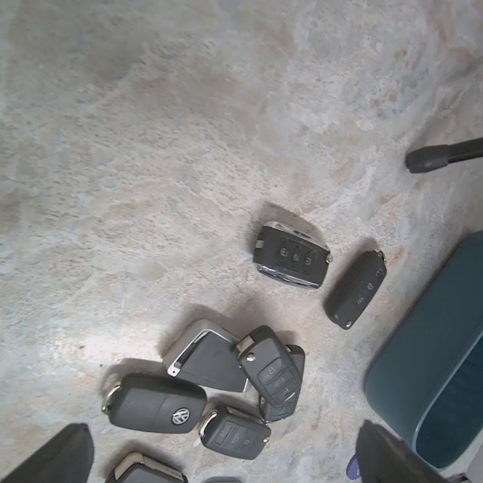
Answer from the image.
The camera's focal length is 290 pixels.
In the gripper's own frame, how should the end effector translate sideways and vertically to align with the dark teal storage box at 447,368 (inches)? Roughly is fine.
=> right by 8 inches and down by 4 inches
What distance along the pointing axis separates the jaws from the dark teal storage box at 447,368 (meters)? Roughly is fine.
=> around 0.13 meters
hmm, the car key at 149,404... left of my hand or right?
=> left
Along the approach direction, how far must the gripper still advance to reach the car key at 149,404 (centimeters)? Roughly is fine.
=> around 6 centimeters
